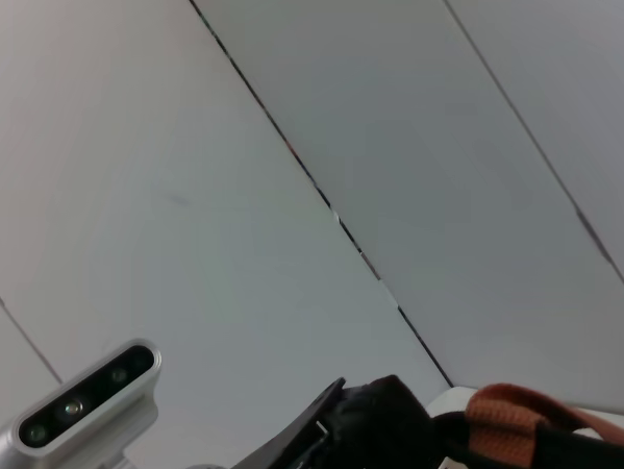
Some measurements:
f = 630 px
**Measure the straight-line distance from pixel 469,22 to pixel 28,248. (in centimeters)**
That's roughly 55.4 cm.

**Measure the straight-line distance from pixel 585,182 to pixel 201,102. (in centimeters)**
That's roughly 51.5 cm.

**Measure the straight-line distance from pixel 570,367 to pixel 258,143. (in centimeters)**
That's roughly 46.6 cm.

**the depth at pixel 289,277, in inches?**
About 32.8 in from the camera.

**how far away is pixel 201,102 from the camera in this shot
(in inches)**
Depth: 32.5 in.

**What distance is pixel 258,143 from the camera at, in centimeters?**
Roughly 84.1 cm from the viewpoint.

